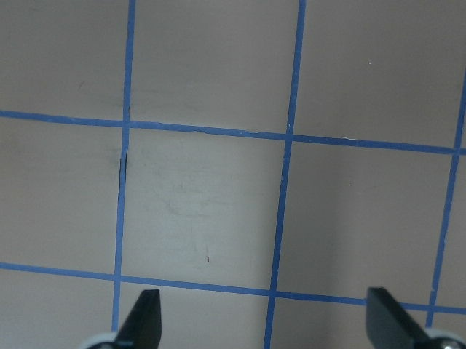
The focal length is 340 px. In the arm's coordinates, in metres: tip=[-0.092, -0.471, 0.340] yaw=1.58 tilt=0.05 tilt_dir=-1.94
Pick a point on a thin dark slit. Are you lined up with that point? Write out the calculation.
Thin dark slit: at (120, 166)
Where the gripper would land: (254, 193)
Gap right in the picture ≈ -0.200 m
Gap up in the picture ≈ 0.044 m
Picture right, in the arm's axes = (cos(yaw), sin(yaw)) = (cos(1.58), sin(1.58)) = (-0.009, 1.000)
Picture up, in the arm's axes = (-sin(yaw), cos(yaw)) = (-1.000, -0.009)
Move = gap right × picture right + gap up × picture up = -0.200 × (-0.009, 1.000) + 0.044 × (-1.000, -0.009) = (-0.042, -0.200) m
Goal = tip + move = (-0.092, -0.471) + (-0.042, -0.200) = (-0.134, -0.671) m
Length of the move = √((-0.042)² + (-0.200)²) = 0.204 m
Lined up (within 0.02 m)? 0.204 ≥ 0.02, so no
